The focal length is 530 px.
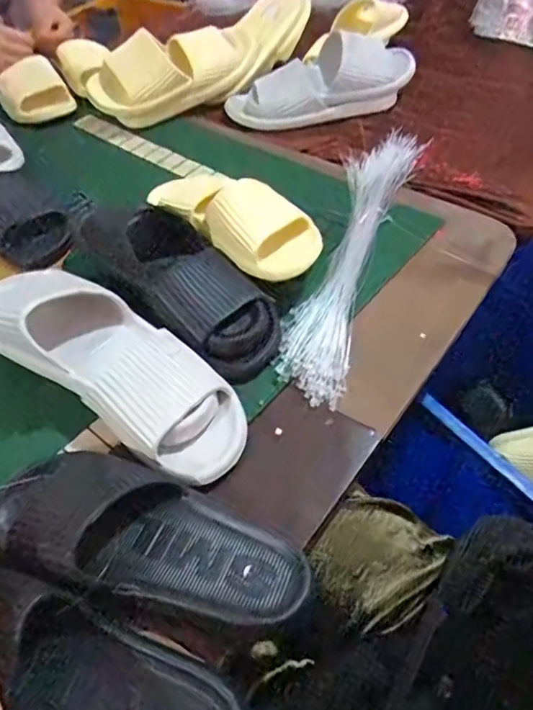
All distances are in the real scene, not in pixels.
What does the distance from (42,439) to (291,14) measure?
0.790m

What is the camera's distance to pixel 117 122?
0.870 metres

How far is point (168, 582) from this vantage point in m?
0.406

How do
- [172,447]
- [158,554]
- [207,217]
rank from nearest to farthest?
[158,554] → [172,447] → [207,217]

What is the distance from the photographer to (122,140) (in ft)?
2.781

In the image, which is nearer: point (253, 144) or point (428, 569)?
point (428, 569)

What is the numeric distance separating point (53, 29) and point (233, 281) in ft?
2.477

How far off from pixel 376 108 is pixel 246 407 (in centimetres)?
54.6

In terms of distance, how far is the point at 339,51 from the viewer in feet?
2.648

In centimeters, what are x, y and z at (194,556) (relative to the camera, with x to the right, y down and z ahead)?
(-5.6, 15.9, 41.9)

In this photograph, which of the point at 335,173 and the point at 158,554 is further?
the point at 335,173

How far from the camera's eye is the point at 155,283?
0.608m

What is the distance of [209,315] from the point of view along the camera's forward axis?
0.604 m

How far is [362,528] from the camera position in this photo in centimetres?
50.4

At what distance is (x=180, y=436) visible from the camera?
48.1cm

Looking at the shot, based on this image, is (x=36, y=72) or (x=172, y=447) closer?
(x=172, y=447)

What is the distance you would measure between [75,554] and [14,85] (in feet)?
2.631

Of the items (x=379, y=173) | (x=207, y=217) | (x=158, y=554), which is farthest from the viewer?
(x=379, y=173)

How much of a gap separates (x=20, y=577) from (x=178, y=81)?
2.425ft

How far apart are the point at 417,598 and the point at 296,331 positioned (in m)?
0.274

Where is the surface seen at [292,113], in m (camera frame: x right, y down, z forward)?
(0.041, -0.385, 0.850)

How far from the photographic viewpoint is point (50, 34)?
3.289 feet

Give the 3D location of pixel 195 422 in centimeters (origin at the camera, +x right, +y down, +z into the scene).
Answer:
(-6.5, 6.2, 48.8)
